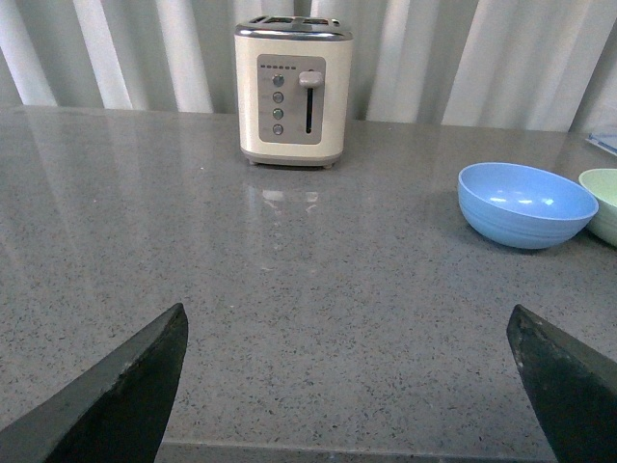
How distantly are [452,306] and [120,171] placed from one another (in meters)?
0.468

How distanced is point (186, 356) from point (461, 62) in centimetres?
71.6

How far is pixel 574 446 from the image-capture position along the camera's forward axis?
0.260 feet

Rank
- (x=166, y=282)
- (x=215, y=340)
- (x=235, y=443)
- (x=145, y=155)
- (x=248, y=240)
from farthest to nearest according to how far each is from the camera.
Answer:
1. (x=145, y=155)
2. (x=248, y=240)
3. (x=166, y=282)
4. (x=215, y=340)
5. (x=235, y=443)

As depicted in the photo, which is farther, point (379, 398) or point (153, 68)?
point (153, 68)

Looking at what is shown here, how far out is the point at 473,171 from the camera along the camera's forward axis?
0.441 metres

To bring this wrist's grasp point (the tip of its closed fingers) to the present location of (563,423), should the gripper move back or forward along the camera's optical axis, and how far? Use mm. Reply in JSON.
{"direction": "back", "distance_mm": 20}

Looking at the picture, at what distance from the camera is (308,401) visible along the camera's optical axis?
0.789 ft

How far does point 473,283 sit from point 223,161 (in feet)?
1.294

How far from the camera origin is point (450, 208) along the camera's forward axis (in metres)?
0.473

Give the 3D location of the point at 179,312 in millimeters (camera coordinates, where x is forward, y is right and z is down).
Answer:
(95, -32, 19)

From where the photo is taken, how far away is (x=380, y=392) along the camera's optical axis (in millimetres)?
248

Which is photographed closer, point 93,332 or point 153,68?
point 93,332

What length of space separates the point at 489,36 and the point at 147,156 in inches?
24.86

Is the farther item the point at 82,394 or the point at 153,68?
the point at 153,68

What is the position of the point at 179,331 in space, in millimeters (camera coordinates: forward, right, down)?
(95, -32, 23)

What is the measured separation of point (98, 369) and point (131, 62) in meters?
0.825

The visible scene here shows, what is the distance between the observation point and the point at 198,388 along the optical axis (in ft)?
0.808

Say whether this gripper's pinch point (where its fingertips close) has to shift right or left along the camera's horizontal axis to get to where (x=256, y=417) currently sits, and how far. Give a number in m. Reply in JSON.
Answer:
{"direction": "left", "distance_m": 0.040}

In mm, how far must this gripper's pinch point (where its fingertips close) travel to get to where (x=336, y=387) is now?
167

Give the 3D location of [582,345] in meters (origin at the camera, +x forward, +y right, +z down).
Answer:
(0.083, 0.060, 0.024)

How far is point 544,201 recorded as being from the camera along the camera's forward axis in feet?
1.414

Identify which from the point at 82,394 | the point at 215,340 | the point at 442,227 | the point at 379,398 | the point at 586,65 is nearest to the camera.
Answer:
the point at 82,394

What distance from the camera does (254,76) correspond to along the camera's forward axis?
477 mm

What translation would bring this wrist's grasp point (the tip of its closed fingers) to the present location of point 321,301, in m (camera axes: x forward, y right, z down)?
(0.220, 0.002, 0.032)

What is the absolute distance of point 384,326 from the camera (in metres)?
0.298

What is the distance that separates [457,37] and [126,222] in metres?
0.660
